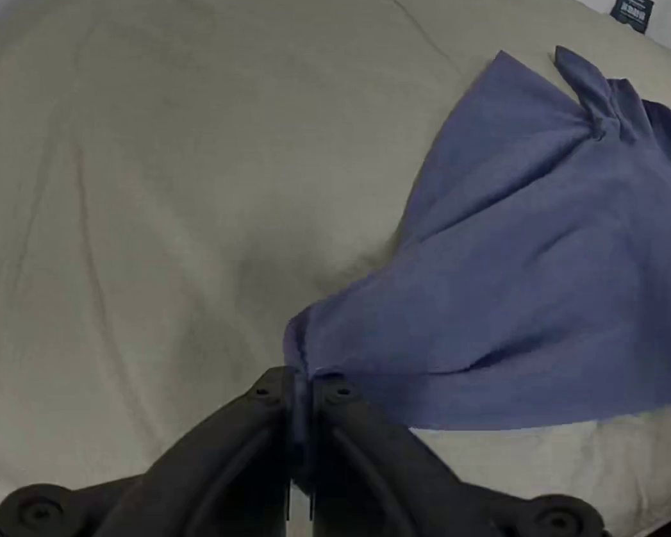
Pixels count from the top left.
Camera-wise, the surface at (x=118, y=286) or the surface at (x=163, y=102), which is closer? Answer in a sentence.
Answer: I'd say the surface at (x=118, y=286).
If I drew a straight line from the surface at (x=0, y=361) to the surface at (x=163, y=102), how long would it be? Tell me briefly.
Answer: Estimated: 23.7 centimetres.
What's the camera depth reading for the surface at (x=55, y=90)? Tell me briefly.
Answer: Close to 26.4 centimetres.
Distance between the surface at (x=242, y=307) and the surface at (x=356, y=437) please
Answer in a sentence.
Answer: That's roughly 12.7 centimetres.
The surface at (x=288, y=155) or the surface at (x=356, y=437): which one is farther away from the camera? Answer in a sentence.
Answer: The surface at (x=288, y=155) is more distant.
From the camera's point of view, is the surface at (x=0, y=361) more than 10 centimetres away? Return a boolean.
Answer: true
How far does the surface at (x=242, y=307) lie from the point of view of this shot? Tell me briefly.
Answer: Around 19.1 centimetres.
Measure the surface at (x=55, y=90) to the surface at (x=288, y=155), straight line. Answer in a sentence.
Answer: It comes to 27.1 centimetres.
